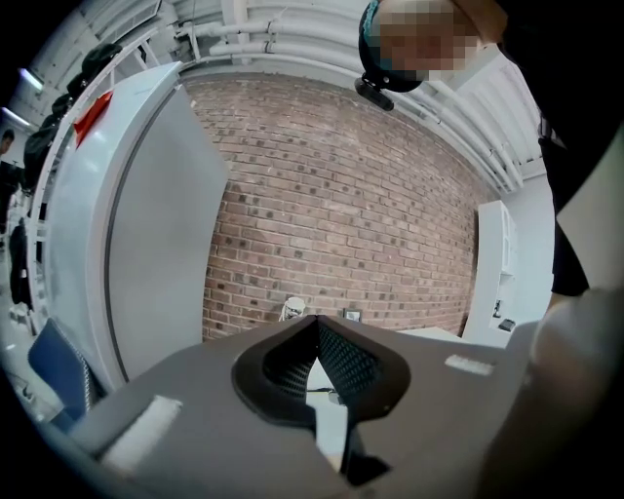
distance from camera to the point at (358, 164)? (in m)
The depth is 0.794 meters.
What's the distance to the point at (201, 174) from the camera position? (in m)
Roughly 0.405 meters.
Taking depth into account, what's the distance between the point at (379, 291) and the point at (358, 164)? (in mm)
Just about 766 millimeters.
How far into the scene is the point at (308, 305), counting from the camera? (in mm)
728 millimeters or so.
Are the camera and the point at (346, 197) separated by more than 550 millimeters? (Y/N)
Y.
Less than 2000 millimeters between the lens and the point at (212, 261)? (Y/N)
Y.
